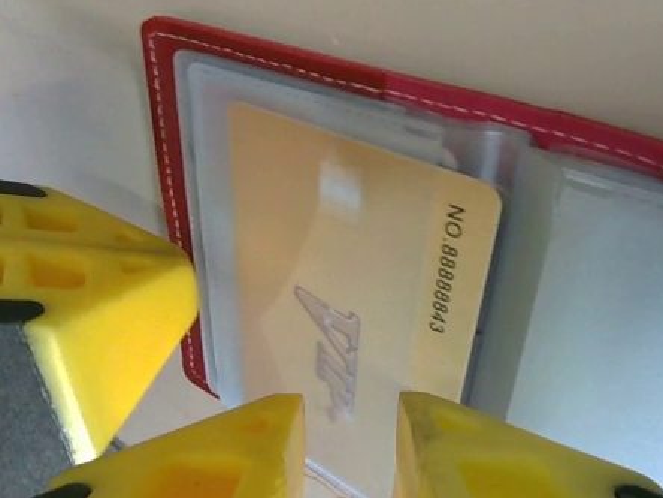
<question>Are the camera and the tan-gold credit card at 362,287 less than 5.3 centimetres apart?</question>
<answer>No.</answer>
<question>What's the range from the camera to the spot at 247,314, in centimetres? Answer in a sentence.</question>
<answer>The range from the camera to the spot at 247,314 is 13.8 centimetres.</answer>
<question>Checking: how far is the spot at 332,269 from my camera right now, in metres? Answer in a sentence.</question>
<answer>In camera coordinates, the spot at 332,269 has a depth of 0.114 metres.</answer>
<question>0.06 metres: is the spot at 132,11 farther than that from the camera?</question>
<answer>Yes.</answer>
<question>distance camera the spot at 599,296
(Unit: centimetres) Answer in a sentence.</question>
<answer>From the viewpoint of this photo, the spot at 599,296 is 8.1 centimetres away.</answer>
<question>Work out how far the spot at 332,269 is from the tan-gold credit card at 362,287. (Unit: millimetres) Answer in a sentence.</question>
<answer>Measured point to point, the spot at 332,269 and the tan-gold credit card at 362,287 are 7 millimetres apart.</answer>
